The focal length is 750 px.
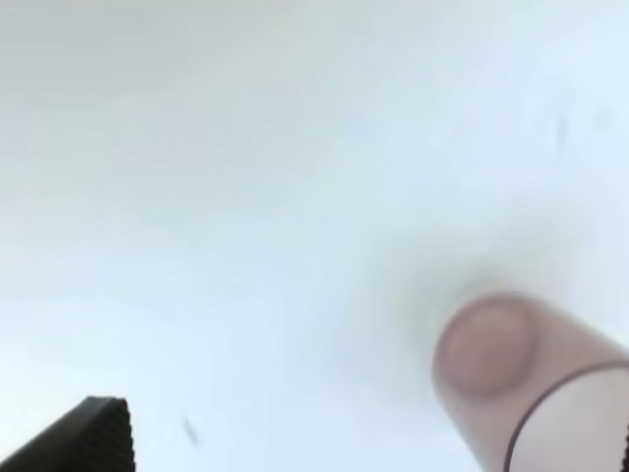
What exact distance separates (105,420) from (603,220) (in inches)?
10.21

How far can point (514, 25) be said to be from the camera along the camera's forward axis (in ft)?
0.968

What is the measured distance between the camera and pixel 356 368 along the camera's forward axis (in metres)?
0.316

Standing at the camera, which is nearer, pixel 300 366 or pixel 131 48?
pixel 131 48

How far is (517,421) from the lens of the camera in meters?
0.239

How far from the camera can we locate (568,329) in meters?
0.275

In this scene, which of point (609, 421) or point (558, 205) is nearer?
point (609, 421)

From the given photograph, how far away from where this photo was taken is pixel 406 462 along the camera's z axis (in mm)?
329

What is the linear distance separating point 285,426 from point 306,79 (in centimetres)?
14.2

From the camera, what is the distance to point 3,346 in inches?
11.54

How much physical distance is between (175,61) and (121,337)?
10.7 cm

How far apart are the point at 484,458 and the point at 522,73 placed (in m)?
0.149

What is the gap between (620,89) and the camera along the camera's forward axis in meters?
0.307

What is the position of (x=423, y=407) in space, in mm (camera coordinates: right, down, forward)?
(47, 74, 325)

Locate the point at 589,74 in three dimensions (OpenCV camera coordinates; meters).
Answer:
(0.112, -0.066, 0.304)

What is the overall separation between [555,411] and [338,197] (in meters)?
0.116

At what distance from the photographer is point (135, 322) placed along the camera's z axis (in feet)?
0.979

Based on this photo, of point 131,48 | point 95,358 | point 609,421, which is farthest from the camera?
point 95,358

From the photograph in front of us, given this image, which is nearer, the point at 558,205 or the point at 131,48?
the point at 131,48

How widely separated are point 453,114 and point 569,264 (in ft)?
0.275

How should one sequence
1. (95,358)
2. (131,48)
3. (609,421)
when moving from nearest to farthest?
(609,421) < (131,48) < (95,358)

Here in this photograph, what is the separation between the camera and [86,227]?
0.945 feet

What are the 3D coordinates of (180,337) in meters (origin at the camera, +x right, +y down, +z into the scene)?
(-0.053, 0.040, 0.302)
